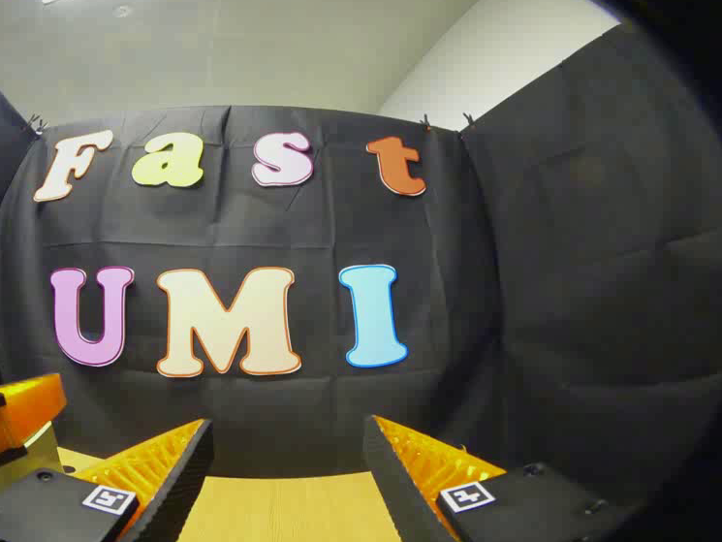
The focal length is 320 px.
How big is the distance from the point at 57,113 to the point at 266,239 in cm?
214.7

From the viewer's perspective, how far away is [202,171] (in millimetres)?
807

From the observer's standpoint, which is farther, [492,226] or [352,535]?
[492,226]

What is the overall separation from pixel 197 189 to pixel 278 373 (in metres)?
0.609

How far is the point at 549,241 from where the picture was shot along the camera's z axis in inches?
31.96

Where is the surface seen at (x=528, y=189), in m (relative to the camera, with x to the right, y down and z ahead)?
(0.550, -0.302, 0.893)

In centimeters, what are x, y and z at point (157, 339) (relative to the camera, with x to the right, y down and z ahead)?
(-47.4, 17.8, 62.3)

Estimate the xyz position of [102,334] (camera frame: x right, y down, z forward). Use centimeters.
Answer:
(-63.0, 16.7, 58.0)

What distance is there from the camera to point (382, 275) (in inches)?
32.46

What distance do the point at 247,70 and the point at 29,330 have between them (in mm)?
2101

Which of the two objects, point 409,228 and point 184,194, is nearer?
point 184,194

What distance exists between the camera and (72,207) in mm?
647

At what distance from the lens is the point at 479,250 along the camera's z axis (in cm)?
96.6

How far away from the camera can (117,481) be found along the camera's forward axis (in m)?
0.056

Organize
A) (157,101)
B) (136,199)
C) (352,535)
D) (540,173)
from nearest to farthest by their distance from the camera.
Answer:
(352,535) < (136,199) < (540,173) < (157,101)

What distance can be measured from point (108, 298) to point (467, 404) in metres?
1.032

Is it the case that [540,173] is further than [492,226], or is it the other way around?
[492,226]

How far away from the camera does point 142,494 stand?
5.5 centimetres

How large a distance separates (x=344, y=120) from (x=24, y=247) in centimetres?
117.7

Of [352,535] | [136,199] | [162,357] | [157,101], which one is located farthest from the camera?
[157,101]

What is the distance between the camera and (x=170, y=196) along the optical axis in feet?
2.479

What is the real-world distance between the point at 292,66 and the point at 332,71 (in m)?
0.287

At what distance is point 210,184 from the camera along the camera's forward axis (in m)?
0.802
